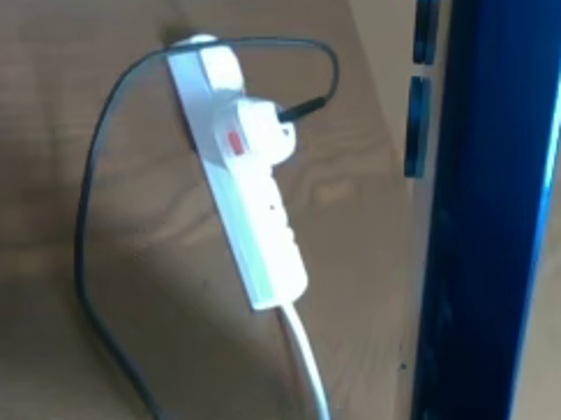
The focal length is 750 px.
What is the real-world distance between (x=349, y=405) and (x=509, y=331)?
0.633 metres

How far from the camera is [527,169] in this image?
2.11 inches

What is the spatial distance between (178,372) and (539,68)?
45.9 cm

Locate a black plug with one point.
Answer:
(301, 109)

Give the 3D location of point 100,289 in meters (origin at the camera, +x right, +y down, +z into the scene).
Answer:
(-0.099, 0.046, 0.453)

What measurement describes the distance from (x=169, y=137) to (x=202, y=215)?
59 millimetres

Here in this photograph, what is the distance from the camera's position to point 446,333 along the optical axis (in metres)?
0.059

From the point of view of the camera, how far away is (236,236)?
0.574 m

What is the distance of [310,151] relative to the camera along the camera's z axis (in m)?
0.755

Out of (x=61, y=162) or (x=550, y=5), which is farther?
(x=61, y=162)

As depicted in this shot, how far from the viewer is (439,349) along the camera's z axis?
6.0 centimetres

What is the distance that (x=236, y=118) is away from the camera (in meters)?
0.545

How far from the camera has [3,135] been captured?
0.427 metres

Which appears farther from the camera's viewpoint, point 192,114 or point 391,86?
point 391,86

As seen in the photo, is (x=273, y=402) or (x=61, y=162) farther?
(x=273, y=402)

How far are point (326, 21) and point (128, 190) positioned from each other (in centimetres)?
47.2

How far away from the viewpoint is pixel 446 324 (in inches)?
2.33

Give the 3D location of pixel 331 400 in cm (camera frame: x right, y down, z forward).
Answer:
(4.4, 16.3, 64.0)
